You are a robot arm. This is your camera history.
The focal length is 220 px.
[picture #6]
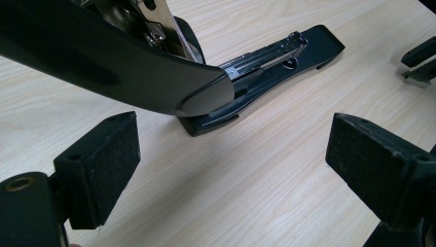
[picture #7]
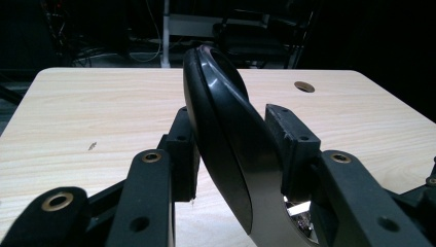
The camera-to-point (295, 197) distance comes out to 3.4in.
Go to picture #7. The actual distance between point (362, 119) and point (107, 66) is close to 66.0in.
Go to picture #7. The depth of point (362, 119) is 18.2in.
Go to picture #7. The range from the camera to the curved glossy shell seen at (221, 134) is 2.9in.
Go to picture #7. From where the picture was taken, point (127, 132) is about 12.9in away.
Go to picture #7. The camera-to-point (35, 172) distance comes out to 10.0in.
